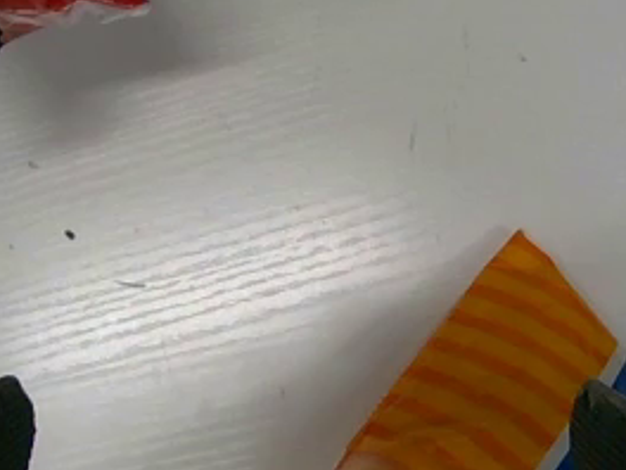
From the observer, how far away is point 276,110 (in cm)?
34.5

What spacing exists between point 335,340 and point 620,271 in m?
0.106

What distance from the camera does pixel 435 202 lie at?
34.0 centimetres

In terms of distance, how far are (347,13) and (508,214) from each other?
3.72 inches

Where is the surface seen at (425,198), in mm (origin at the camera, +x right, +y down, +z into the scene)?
(41, -13, 340)

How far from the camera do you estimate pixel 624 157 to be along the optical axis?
33.8 centimetres

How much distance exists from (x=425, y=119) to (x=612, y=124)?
68 millimetres

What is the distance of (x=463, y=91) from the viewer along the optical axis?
342mm

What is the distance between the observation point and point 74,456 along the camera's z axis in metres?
0.338

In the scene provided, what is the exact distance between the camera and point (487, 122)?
1.120 feet

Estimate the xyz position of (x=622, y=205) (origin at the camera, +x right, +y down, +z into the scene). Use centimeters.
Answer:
(11.3, -1.1, 33.7)

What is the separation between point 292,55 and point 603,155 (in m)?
0.119

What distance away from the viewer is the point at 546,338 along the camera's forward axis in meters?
0.299

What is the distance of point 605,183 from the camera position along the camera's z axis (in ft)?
1.108

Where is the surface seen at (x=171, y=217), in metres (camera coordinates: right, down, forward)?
(-0.051, -0.006, 0.343)

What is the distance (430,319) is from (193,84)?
0.122 meters

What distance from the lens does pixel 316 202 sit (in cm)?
34.1

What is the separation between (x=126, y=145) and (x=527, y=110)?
5.79 inches
